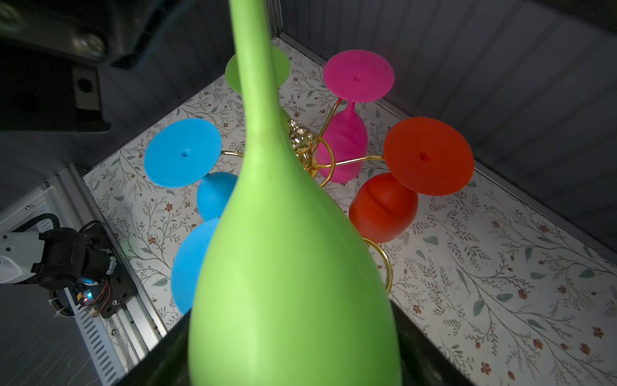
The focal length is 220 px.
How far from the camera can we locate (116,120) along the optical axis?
1.976 ft

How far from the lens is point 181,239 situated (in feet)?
1.62

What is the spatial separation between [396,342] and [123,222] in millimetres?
636

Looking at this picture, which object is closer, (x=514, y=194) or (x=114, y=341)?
(x=114, y=341)

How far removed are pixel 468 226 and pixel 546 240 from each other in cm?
14.7

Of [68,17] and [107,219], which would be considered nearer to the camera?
[68,17]

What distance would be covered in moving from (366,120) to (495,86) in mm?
260

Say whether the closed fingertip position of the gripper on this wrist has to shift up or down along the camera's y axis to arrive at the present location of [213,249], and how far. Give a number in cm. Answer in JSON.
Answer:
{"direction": "up", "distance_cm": 3.5}

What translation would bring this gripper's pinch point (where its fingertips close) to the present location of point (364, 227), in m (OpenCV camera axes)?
(0.096, 0.002, 0.210)

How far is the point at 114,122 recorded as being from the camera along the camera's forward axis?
605mm

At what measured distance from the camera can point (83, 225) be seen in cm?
51.9

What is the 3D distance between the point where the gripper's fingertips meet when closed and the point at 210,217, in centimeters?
21.5

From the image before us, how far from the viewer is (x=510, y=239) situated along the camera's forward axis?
1.471 ft

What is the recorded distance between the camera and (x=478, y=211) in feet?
1.56

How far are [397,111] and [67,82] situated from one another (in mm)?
645

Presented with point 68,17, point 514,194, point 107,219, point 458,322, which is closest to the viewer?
point 68,17

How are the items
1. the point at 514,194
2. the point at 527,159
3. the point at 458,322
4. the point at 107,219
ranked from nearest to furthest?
the point at 458,322 < the point at 527,159 < the point at 514,194 < the point at 107,219

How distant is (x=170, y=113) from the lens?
639 mm

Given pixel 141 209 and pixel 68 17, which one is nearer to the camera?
pixel 68 17

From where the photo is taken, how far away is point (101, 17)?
78 mm

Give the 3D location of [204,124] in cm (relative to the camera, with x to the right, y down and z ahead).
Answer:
(-9.6, -6.2, 22.5)

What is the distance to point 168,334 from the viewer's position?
0.06 m

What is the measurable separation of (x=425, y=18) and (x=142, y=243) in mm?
753

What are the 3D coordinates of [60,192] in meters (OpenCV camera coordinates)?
(-0.614, 0.011, 0.561)

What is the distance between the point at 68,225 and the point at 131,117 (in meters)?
0.30

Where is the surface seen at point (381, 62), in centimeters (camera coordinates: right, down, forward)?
(9.5, -13.1, 24.1)

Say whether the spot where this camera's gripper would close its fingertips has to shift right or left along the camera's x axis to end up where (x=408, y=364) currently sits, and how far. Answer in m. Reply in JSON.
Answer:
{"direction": "right", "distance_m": 0.032}
